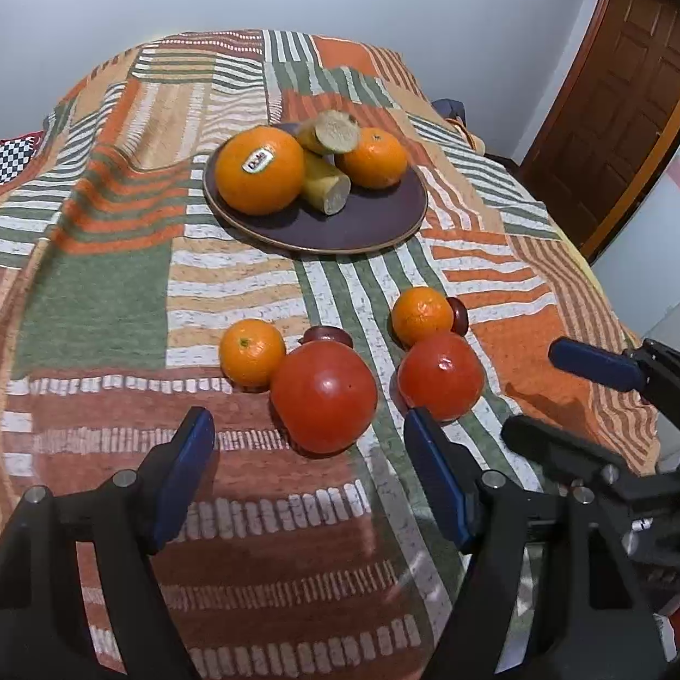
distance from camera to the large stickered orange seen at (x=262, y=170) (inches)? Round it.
About 8 inches
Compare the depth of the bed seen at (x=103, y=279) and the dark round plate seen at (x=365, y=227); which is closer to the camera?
The bed
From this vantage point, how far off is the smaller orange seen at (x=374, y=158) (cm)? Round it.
About 25 centimeters
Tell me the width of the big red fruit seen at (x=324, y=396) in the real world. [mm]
About 43 millimeters
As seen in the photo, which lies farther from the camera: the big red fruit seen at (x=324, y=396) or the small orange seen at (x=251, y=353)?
The small orange
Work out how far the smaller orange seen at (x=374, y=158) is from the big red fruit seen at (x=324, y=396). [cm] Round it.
About 21 centimeters
